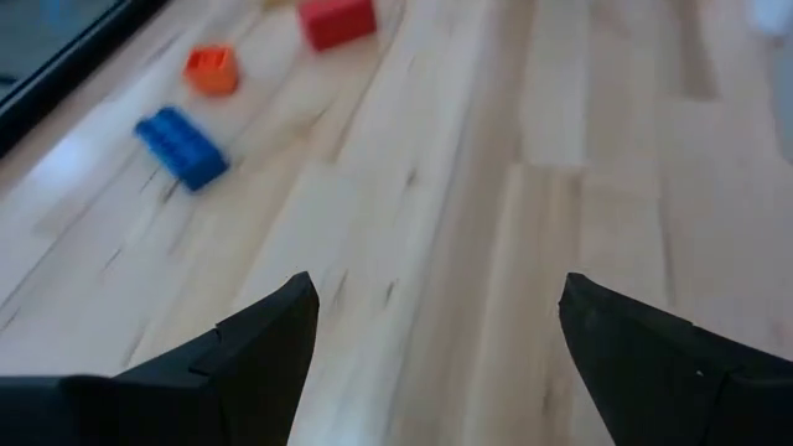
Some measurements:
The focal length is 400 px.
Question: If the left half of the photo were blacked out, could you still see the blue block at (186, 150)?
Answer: no

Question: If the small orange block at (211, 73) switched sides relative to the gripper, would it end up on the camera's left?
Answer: no

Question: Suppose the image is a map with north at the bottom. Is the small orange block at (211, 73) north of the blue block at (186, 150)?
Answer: no

